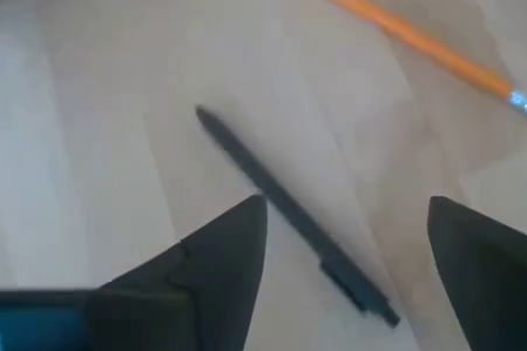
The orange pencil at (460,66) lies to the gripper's right.
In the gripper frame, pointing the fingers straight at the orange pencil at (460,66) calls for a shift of 0.062 m to the right and 0.029 m up.
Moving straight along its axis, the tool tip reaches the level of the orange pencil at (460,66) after 0.104 m.
